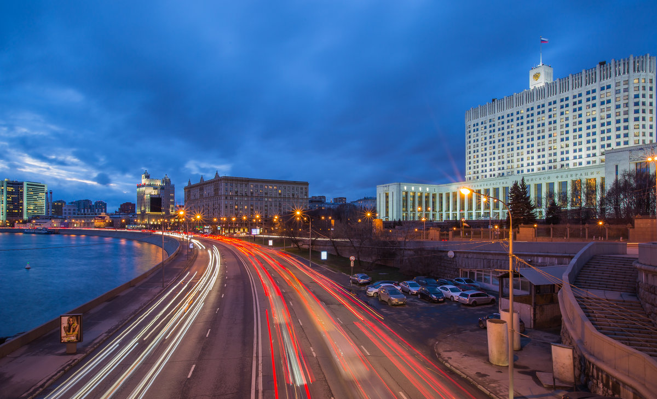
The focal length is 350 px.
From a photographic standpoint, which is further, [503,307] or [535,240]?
[535,240]

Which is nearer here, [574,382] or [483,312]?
[574,382]

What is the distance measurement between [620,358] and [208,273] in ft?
143

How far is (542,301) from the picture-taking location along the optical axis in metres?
22.1

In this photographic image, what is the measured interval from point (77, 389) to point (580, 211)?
79867mm

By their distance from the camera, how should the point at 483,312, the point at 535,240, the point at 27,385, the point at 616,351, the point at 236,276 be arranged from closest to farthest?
the point at 616,351, the point at 27,385, the point at 483,312, the point at 535,240, the point at 236,276

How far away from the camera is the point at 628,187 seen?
5738 cm

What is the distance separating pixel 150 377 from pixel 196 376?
6.11 feet

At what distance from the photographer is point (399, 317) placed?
987 inches

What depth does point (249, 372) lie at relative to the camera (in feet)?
49.3

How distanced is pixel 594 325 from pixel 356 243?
144ft

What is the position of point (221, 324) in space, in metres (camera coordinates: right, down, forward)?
(-6.87, 8.01, 22.67)

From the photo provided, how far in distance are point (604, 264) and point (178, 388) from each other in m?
25.6

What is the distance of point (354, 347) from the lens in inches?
714

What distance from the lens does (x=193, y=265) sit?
55562mm

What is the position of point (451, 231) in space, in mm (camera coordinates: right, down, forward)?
(14637, 3830, 41906)

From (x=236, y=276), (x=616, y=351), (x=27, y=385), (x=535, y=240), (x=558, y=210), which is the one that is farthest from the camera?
(x=558, y=210)

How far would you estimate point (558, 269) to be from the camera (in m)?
22.7

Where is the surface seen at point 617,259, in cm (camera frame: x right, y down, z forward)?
(1897, 391, 2317)

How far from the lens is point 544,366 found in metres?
15.7

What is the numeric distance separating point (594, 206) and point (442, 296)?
193 feet

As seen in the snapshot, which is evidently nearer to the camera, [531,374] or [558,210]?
[531,374]

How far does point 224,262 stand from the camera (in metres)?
58.3
